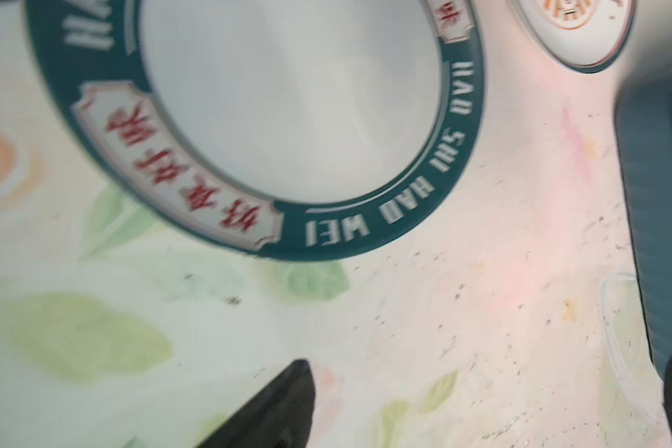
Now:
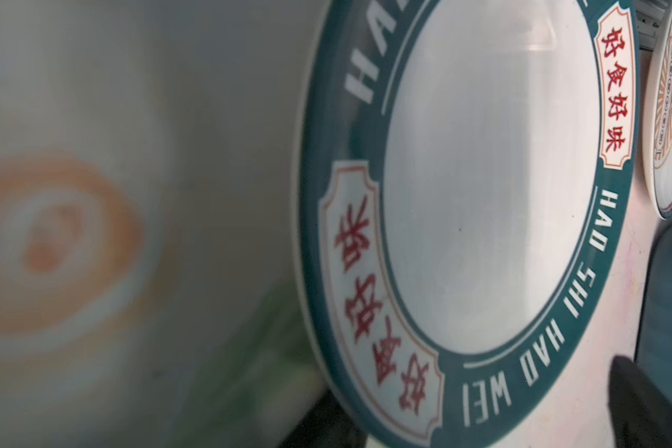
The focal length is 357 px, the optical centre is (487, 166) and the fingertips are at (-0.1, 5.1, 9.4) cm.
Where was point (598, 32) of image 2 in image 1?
out of view
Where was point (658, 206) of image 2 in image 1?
[568, 65]
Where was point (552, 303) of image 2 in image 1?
[416, 165]
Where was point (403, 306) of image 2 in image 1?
[218, 169]
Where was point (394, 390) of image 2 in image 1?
[214, 216]
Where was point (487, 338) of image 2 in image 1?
[335, 192]
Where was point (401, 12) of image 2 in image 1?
out of view
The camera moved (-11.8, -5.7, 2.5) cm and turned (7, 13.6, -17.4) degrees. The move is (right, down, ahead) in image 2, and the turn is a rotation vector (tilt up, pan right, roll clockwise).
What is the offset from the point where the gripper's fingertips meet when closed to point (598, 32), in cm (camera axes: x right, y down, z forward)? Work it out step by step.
In image 1: out of view, so can't triangulate
Depth ≈ 16.7 cm
Right of the camera ≈ 5.2 cm
Down from the camera ≈ -5.9 cm
From the fingertips = (right, down, depth) - fingertips = (5.2, -5.9, 16.7) - (-0.1, 5.1, 9.4) = (5.3, -11.0, 7.3) cm
Would the fingertips close on that exact spot? no
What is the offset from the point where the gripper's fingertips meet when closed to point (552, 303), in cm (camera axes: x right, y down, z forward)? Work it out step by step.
In image 1: (416, 165)
Lens distortion: small
Without the rotation = (416, 165) rotated by (-7, -13.6, 17.4) degrees = (320, 173)
Parallax in x = 320 - 552 = -232 px
Pixels from centre = 320 - 487 = -167 px
Depth = (focal length * move right - pixels from centre * move ahead) / parallax = (357 * (-11.8) - (-167) * 2.5) / (-232) = (-4212.6 - (-417.5)) / (-232) = -3795.1 / (-232) = 16.4 cm
Right of the camera ≈ 3.0 cm
Down from the camera ≈ 5.8 cm
From the fingertips = (right, down, depth) - fingertips = (3.0, 5.8, 16.4) - (-0.1, 5.1, 9.4) = (3.1, 0.7, 7.0) cm
Would the fingertips close on that exact spot? no
